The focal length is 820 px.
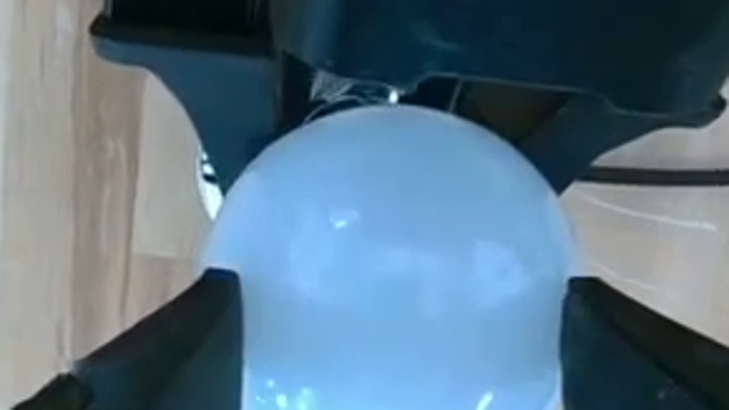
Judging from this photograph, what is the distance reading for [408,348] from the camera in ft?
0.352

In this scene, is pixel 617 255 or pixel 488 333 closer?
pixel 488 333

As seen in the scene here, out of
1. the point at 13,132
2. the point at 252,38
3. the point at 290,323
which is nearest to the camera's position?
the point at 290,323

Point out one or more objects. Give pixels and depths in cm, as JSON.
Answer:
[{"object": "globe", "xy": [378, 320], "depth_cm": 10.7}]

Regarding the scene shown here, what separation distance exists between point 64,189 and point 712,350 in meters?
0.206

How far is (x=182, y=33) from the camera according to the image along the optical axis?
0.449 ft

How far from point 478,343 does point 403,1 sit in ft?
0.152

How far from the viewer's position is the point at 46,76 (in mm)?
238

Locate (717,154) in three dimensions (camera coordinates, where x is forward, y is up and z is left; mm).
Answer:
(251, 16, -107)

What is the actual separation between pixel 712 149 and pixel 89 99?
0.621 feet

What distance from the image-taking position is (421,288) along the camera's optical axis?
107mm

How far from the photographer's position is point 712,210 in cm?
25.5

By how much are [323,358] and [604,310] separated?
1.43 inches

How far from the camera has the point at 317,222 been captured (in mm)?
109

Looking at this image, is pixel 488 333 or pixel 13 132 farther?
pixel 13 132

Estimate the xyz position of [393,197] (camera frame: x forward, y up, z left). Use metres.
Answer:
(0.109, 0.001, -0.004)

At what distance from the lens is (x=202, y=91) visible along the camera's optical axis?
14.3cm

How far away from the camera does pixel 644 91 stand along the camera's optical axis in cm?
9.5
